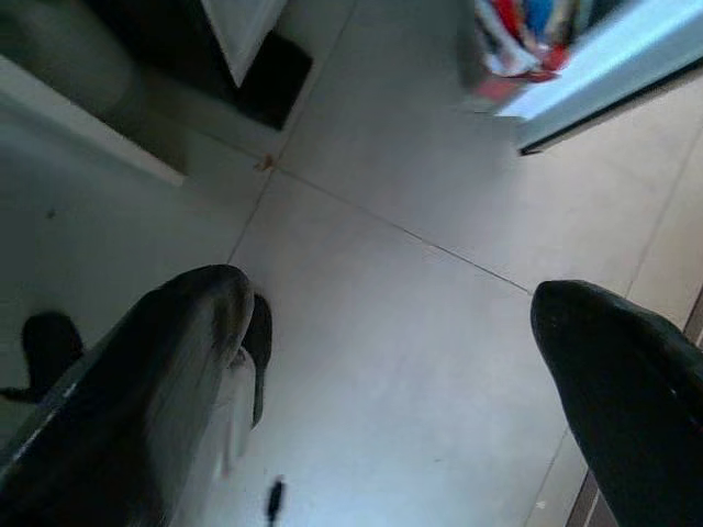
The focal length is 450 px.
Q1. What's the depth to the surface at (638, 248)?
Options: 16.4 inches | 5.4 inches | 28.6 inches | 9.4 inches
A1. 28.6 inches

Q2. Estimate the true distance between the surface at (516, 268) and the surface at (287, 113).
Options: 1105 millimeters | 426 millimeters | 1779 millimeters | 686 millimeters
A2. 426 millimeters

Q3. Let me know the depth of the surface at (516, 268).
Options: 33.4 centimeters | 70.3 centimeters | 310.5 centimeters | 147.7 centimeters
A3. 70.3 centimeters

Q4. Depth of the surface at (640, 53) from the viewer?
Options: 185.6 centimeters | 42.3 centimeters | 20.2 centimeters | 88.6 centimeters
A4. 42.3 centimeters

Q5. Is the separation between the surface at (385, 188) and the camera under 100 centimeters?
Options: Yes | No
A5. Yes

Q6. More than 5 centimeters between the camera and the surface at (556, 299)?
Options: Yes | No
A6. Yes

